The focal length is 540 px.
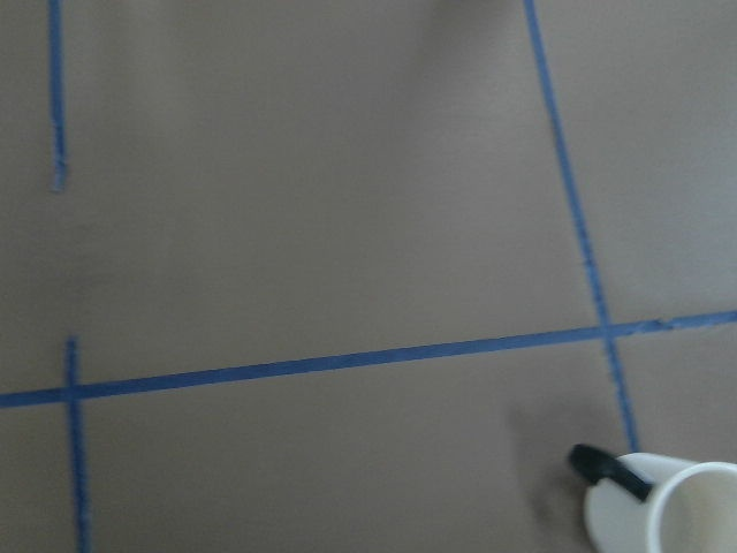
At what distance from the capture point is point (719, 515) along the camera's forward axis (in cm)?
40.0

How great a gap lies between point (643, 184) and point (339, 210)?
0.255 meters

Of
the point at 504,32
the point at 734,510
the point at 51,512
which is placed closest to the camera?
the point at 51,512

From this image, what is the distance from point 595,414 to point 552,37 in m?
0.318

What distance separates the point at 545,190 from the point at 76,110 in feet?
1.226

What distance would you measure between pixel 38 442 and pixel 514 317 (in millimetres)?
351

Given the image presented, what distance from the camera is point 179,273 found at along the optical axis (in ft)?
1.295

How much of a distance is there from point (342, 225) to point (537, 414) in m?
0.205

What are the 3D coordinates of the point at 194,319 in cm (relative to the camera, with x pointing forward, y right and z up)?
(39.0, -12.7, -2.9)

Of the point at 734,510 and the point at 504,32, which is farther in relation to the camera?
the point at 504,32

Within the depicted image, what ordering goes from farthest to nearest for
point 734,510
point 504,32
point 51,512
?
point 504,32 > point 734,510 > point 51,512

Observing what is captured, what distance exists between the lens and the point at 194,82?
0.424 meters

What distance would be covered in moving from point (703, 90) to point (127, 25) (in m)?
0.492

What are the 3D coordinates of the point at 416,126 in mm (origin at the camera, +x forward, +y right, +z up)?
(436, 38, 125)

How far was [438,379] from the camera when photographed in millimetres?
399

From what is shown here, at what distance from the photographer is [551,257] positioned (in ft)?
1.400

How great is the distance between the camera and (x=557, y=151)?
445 mm

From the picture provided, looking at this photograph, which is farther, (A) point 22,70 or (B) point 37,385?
(A) point 22,70

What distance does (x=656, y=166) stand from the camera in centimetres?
45.2

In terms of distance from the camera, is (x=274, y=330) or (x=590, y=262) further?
(x=590, y=262)

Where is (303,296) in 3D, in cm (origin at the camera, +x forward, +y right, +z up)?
(40.1, -4.9, -1.3)

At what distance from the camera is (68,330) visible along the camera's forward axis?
379mm

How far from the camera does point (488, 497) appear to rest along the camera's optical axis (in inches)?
15.24
